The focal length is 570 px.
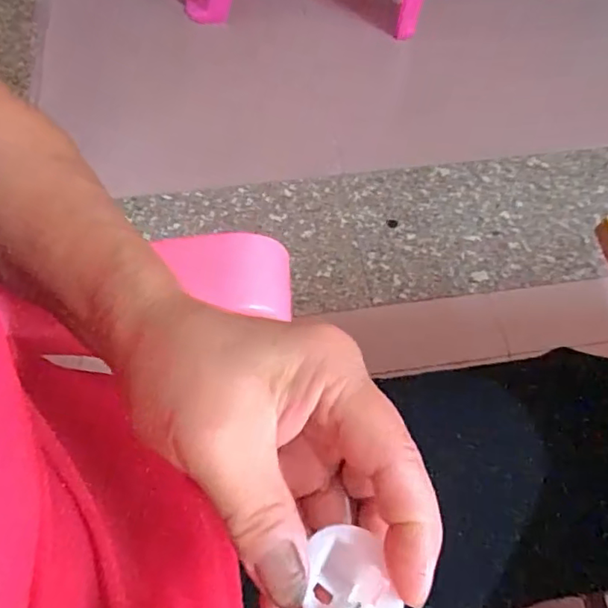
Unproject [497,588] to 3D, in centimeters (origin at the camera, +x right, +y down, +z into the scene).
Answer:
(11.6, 17.1, 37.1)

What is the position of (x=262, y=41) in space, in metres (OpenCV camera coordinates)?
(-0.089, -0.558, 1.154)

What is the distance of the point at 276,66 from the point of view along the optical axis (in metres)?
1.19

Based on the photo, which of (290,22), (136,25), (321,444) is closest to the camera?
(321,444)

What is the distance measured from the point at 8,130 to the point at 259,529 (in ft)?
0.71

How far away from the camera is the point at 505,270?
0.89 m

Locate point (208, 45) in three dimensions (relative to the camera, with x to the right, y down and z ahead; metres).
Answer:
(-0.217, -0.586, 1.222)

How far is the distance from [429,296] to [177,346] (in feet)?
2.34

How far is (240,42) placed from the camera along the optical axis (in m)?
1.18

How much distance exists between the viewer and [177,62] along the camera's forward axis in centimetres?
123.0

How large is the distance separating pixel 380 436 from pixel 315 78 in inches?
45.40

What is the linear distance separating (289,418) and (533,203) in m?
0.87

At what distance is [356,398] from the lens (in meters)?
0.18

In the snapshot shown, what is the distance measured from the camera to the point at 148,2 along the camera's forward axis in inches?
45.59

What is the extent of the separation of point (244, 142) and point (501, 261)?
28.83 inches

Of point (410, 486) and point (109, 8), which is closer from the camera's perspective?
point (410, 486)

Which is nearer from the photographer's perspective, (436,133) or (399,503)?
(399,503)

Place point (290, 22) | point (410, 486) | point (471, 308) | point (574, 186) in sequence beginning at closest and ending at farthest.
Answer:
point (410, 486) < point (471, 308) < point (574, 186) < point (290, 22)

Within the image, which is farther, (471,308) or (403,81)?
(403,81)

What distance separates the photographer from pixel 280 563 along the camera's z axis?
0.18 metres

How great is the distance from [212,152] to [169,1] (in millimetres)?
370

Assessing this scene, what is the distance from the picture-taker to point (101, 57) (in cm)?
127.2

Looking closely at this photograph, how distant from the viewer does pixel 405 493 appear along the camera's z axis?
6.87 inches
